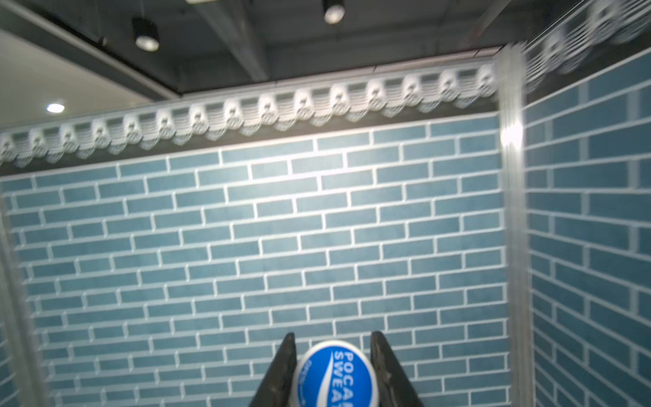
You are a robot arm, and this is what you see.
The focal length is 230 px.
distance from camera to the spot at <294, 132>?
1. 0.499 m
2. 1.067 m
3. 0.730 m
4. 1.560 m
1.
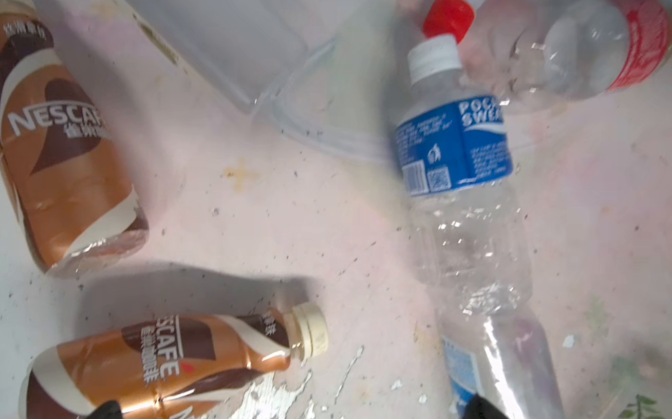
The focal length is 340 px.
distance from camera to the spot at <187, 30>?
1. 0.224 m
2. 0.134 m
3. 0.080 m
1.
